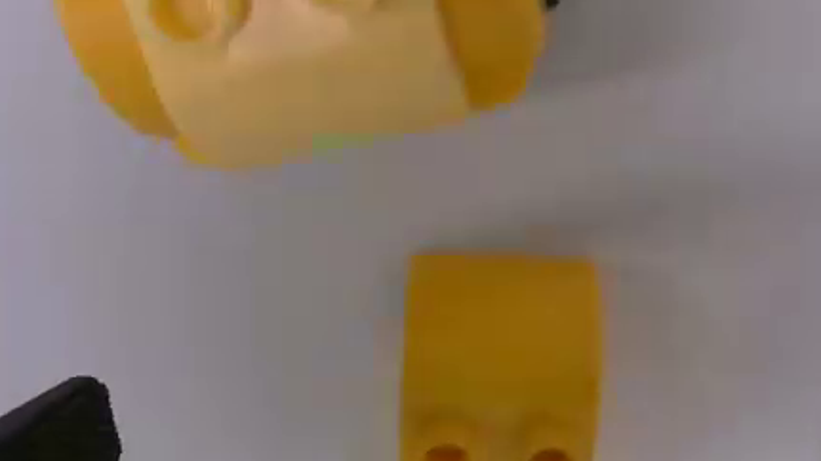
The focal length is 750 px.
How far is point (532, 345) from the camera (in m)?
0.111
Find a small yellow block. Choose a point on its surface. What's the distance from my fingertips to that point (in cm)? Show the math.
Where the fingertips would meet: pixel (472, 416), depth ≈ 9.5 cm
Small yellow block: pixel (503, 410), depth ≈ 11.0 cm
Forward = object depth − fingertip depth = 11.0 − 9.5 = 1.5 cm
Right of the fingertips ≈ 0.5 cm
Down from the fingertips ≈ 0.5 cm
Total distance = √(forward² + right² + down²) = √(1.5² + 0.5² + 0.5²) = 1.7 cm
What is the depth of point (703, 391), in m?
0.137
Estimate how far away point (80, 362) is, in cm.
13.6
